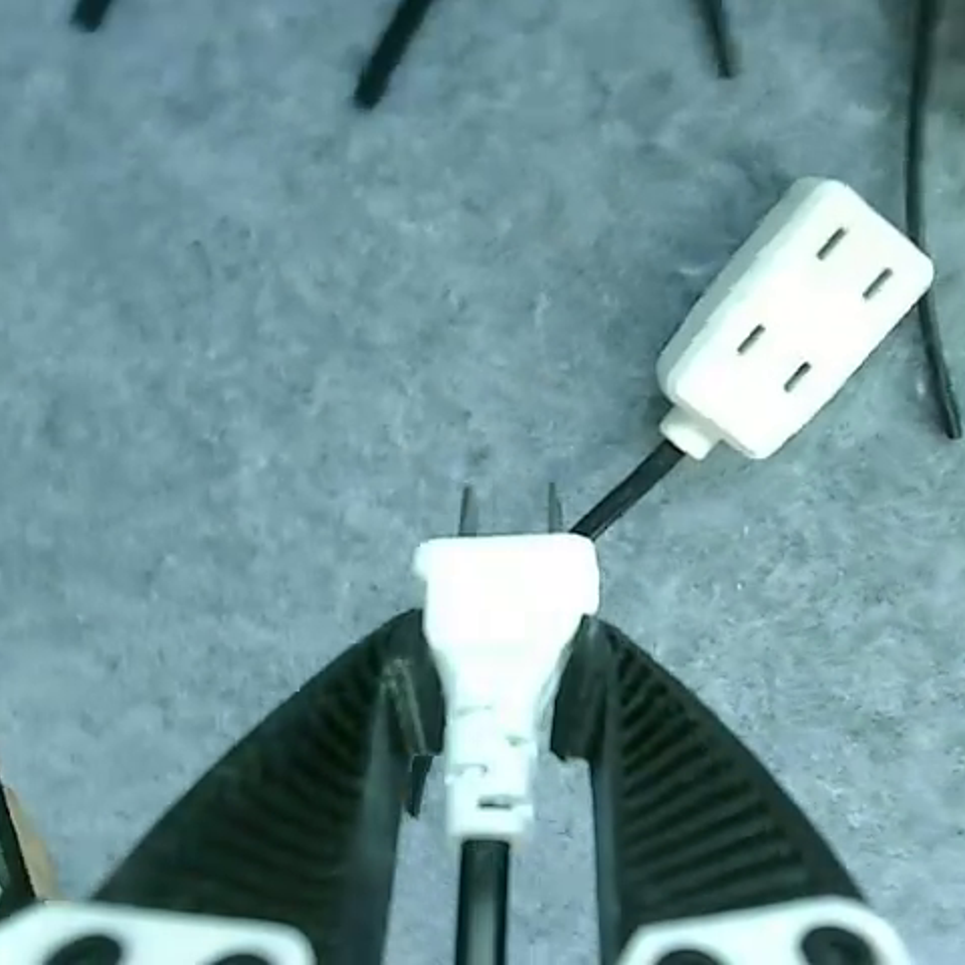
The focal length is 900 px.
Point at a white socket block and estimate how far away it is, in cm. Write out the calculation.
Pixel: (797, 318)
Edges: (677, 445), (880, 216)
Apparent size = sqrt((880 - 677)^2 + (445 - 216)^2) = 306 px
Real size: about 5.5 cm
Distance from the camera = focal length * real size / apparent size = 900 * 5.5 / 306 = 16.2 cm
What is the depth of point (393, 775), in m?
0.106
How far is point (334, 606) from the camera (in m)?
0.214
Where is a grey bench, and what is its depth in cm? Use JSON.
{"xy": [183, 362], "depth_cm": 19.3}
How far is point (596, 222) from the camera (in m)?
0.181
